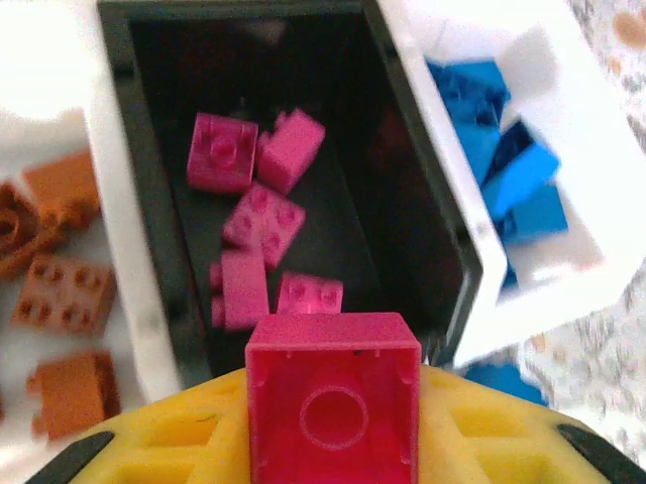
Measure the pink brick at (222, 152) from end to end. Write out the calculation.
Actual size ≈ 3.9 cm
Opposite edges: (215, 191), (229, 118)
Size in the image = sqrt((229 - 215)^2 + (191 - 118)^2) = 74 px
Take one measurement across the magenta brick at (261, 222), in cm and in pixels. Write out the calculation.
Actual size ≈ 3.2 cm
Opposite edges: (236, 207), (291, 241)
Size in the image = sqrt((291 - 236)^2 + (241 - 207)^2) = 65 px
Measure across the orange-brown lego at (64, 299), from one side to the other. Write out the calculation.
Actual size ≈ 3.1 cm
Opposite edges: (59, 331), (71, 258)
Size in the image = sqrt((71 - 59)^2 + (331 - 258)^2) = 74 px
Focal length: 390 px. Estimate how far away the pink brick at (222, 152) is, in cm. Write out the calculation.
Distance = focal length * actual size / size in the image = 390 * 3.9 / 74 = 20.6 cm
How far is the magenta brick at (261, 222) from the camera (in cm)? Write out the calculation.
Distance = focal length * actual size / size in the image = 390 * 3.2 / 65 = 19.2 cm
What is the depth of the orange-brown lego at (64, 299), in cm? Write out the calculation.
Distance = focal length * actual size / size in the image = 390 * 3.1 / 74 = 16.3 cm
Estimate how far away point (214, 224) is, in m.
0.209
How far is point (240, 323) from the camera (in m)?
0.172
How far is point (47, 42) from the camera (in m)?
0.147
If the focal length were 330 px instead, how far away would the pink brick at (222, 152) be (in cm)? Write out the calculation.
Distance = focal length * actual size / size in the image = 330 * 3.9 / 74 = 17.4 cm
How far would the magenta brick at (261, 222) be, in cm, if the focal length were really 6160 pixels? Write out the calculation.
Distance = focal length * actual size / size in the image = 6160 * 3.2 / 65 = 303.3 cm
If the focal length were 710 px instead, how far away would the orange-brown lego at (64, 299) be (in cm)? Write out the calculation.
Distance = focal length * actual size / size in the image = 710 * 3.1 / 74 = 29.7 cm
